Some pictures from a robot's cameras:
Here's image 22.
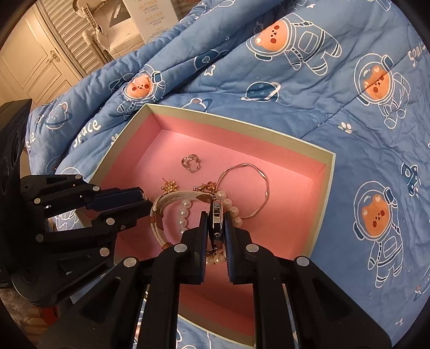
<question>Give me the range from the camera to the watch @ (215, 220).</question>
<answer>10.6 cm</answer>
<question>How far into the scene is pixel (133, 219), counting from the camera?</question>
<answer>12.3 cm</answer>
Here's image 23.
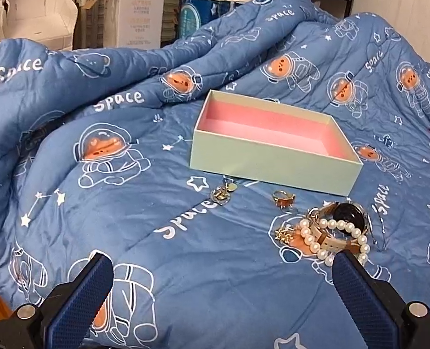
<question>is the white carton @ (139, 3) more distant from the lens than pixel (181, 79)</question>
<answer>yes</answer>
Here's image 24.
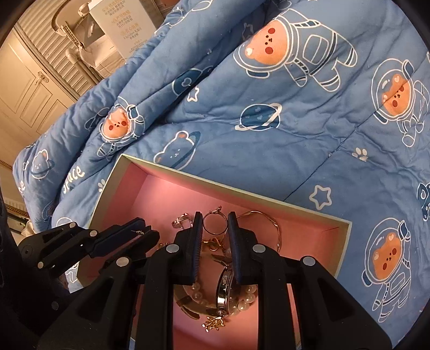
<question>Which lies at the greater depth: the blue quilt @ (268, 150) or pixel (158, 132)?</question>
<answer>pixel (158, 132)</answer>
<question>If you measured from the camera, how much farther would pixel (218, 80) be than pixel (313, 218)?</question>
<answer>5.8 cm</answer>
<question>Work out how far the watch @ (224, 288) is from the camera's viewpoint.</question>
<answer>8.9 cm</answer>
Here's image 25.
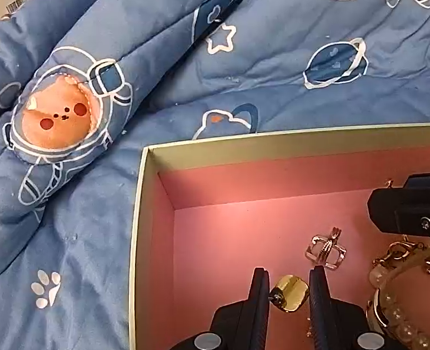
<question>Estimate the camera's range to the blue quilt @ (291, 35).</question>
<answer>19.9 cm</answer>
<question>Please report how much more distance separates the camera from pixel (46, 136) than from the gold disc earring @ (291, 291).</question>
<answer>4.2 cm</answer>
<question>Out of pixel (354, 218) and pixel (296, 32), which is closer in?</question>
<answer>pixel (354, 218)</answer>
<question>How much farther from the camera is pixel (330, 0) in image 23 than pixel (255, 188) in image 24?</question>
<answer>108.2 cm</answer>
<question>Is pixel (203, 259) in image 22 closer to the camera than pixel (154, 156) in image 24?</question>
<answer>yes</answer>
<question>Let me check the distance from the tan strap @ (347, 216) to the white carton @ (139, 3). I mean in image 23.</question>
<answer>63.5 cm</answer>
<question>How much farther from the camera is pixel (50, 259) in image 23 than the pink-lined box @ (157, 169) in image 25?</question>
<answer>7.1 cm</answer>
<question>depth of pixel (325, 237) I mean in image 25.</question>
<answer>15.0 cm</answer>
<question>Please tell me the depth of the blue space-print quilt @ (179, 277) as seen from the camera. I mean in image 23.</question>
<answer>18.8 cm</answer>
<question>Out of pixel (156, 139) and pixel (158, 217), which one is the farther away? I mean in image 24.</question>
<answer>pixel (156, 139)</answer>
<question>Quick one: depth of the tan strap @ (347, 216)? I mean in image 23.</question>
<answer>26.0 cm</answer>
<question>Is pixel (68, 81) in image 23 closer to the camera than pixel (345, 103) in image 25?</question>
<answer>no</answer>
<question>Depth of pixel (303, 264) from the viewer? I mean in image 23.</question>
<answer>21.5 cm</answer>
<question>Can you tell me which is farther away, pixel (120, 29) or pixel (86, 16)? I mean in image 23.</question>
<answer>pixel (86, 16)</answer>
